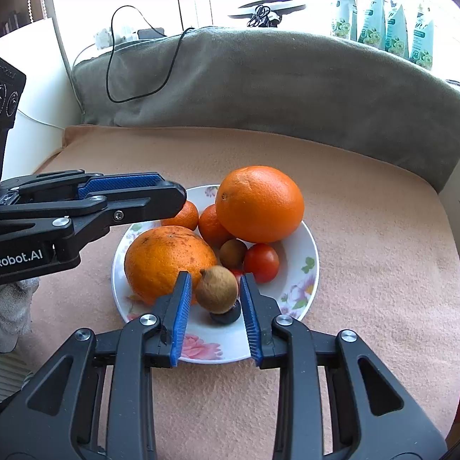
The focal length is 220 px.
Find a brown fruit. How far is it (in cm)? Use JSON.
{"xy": [216, 289], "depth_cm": 12.2}
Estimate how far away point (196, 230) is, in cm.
21.5
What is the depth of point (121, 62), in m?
0.301
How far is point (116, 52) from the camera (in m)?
0.287
